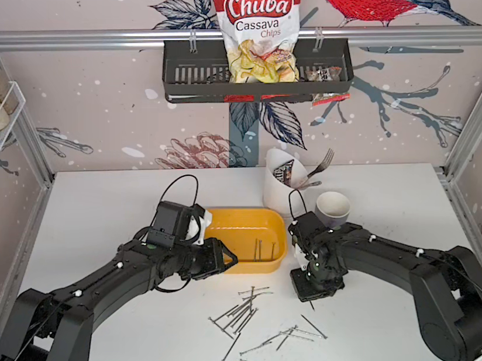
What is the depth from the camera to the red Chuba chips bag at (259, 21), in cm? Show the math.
Opposite edges: (218, 21), (300, 21)
Physical span: about 16.4 cm
Span in the image = 300 - 218 = 82 px
Focal length: about 430 px
Distance from the camera = focal length * physical span / span in the image = 430 * 16.4 / 82 = 86.0 cm
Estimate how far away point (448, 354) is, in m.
0.532
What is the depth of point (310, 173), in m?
1.094
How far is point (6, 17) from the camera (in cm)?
92.5
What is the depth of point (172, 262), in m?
0.719
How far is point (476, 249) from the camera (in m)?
1.102
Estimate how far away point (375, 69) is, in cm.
106.1
